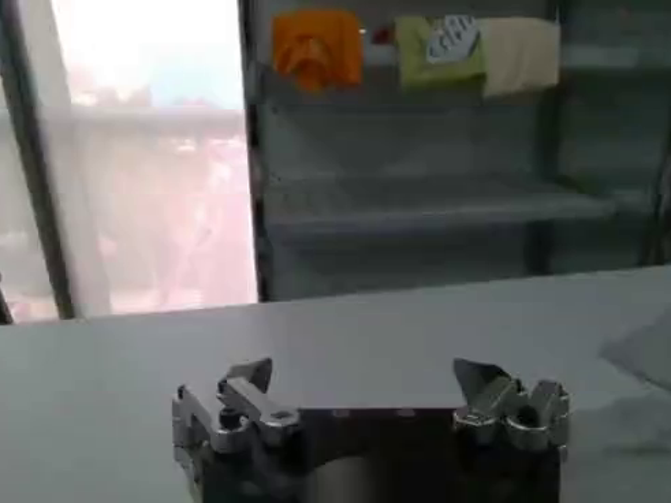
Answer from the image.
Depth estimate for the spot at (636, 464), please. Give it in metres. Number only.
0.28
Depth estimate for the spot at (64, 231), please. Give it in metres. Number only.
1.53
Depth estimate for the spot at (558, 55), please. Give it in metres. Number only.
1.01
